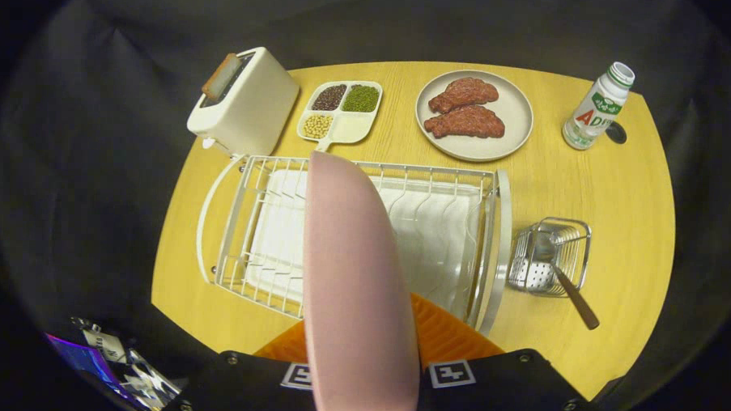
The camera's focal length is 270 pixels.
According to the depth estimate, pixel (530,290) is 28.8 centimetres from the camera.
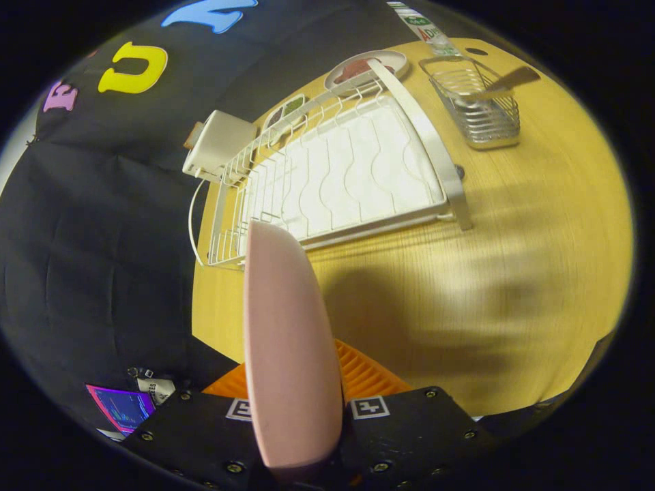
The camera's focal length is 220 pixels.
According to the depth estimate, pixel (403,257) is 22.7 centimetres from the camera.
